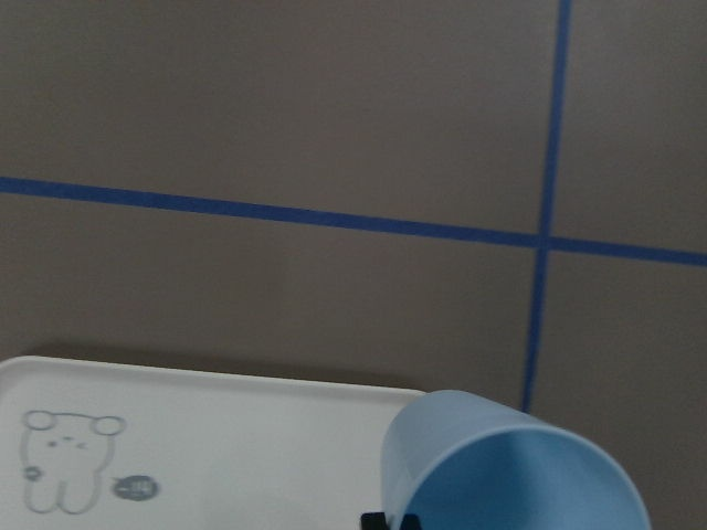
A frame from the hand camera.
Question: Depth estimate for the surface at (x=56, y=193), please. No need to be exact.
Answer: ~33 cm.

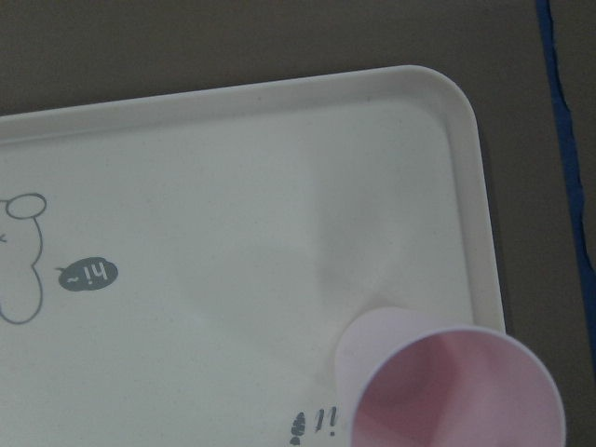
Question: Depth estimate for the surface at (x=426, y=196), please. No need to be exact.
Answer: ~23 cm.

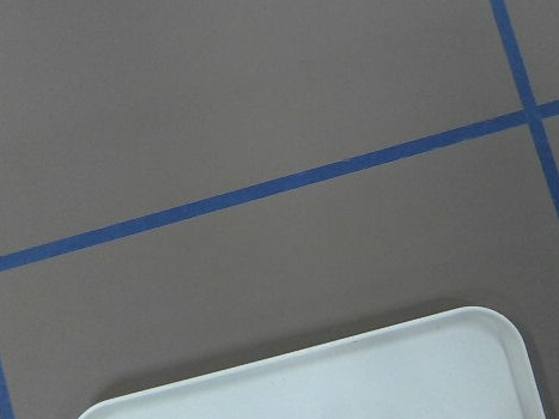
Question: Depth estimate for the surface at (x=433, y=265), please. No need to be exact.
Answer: ~38 cm.

